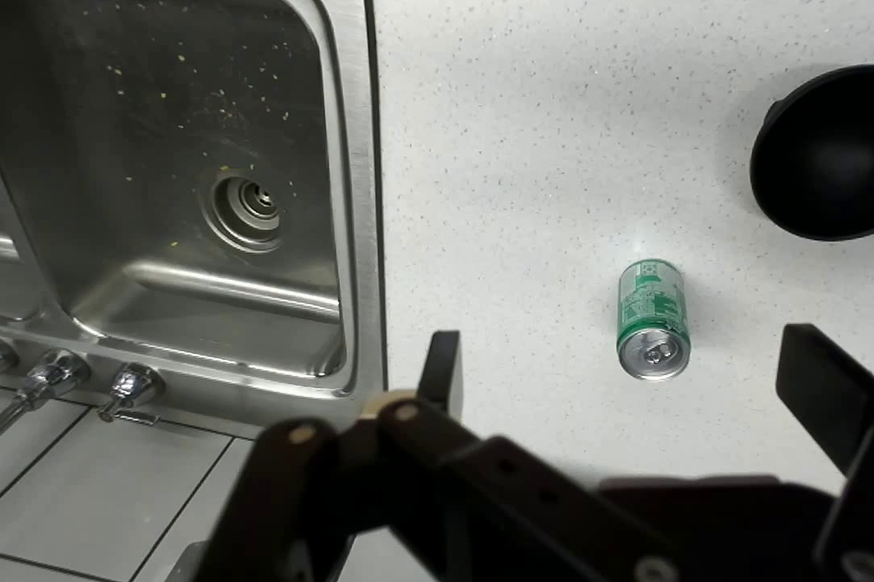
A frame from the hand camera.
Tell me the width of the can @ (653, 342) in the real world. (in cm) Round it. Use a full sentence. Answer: A grasp on the can @ (653, 342) requires a jaw opening of about 5 cm.
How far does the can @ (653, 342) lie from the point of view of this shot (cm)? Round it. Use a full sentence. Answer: The can @ (653, 342) lies at roughly 45 cm from the camera.
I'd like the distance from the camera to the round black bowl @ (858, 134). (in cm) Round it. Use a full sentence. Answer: From the lens, the round black bowl @ (858, 134) is about 43 cm away.
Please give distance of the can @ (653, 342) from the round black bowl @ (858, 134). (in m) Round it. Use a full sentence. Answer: The estimated distance from the round black bowl @ (858, 134) to the can @ (653, 342) is 0.21 m.
